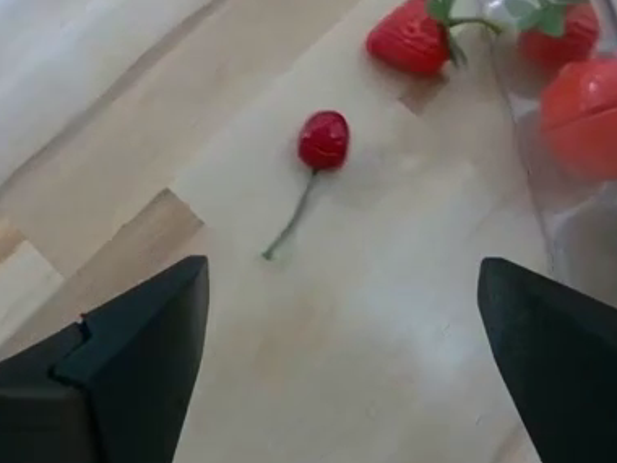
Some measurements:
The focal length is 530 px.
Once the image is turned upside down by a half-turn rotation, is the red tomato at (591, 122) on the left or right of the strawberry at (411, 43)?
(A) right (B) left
(B)
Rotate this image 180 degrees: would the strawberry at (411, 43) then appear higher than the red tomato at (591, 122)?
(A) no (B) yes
(A)
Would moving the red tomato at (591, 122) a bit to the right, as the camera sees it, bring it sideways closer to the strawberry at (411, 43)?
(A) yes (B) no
(B)
